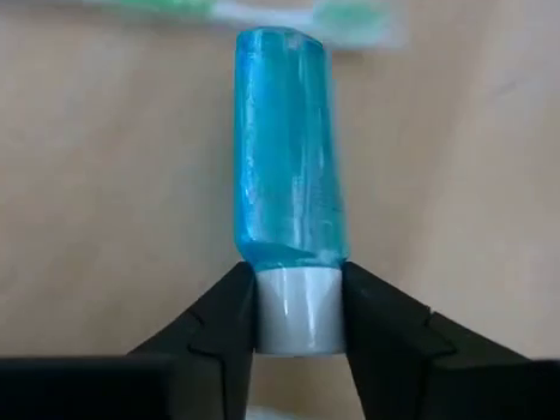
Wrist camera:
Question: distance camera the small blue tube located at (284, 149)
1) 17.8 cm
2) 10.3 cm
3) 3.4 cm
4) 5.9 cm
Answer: 2) 10.3 cm

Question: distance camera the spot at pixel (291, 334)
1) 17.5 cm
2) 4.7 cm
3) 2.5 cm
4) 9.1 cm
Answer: 4) 9.1 cm

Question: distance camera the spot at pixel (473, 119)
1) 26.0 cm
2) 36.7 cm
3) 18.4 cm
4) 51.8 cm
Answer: 3) 18.4 cm

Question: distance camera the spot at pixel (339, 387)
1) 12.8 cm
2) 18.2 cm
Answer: 1) 12.8 cm

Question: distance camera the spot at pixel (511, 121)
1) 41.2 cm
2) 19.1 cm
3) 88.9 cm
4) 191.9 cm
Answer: 2) 19.1 cm

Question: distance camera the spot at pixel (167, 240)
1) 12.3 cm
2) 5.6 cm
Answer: 1) 12.3 cm

